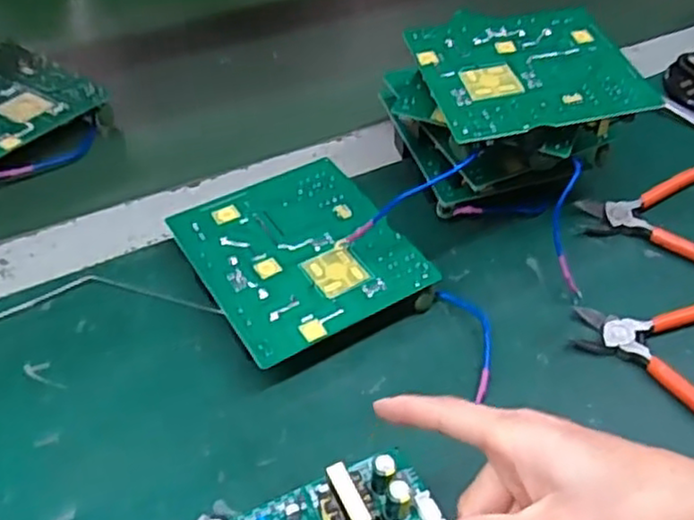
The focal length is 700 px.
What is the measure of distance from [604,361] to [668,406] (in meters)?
0.041

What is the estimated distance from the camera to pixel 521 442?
25.6 cm

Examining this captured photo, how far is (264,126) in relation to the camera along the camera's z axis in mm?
618

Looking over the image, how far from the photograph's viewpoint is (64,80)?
1.824 ft

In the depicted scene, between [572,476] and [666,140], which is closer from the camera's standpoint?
[572,476]

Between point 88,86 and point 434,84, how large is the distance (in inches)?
11.11

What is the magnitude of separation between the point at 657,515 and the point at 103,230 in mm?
365

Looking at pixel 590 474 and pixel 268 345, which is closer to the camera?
pixel 590 474

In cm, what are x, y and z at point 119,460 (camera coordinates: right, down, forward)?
(-10.8, 9.7, 35.8)

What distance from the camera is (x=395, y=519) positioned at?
277 mm

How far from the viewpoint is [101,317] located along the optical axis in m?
0.417

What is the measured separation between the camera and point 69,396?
0.385 m

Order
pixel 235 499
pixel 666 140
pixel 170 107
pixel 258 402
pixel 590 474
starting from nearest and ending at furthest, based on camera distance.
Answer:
pixel 590 474
pixel 235 499
pixel 258 402
pixel 666 140
pixel 170 107

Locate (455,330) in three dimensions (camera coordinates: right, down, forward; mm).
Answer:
(63, 41, 404)

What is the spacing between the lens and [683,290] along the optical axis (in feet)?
1.382

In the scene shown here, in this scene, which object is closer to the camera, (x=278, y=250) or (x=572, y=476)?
(x=572, y=476)

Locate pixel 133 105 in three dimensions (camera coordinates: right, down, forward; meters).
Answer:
(-0.179, -0.132, 0.618)

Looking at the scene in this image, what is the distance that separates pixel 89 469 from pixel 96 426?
0.023m

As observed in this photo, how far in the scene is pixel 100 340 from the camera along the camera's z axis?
40.7 cm

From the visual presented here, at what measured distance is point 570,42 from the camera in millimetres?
435

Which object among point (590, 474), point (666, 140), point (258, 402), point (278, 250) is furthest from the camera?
point (666, 140)

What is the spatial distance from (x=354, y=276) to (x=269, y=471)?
11.4 centimetres

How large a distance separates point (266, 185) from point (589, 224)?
0.215 meters
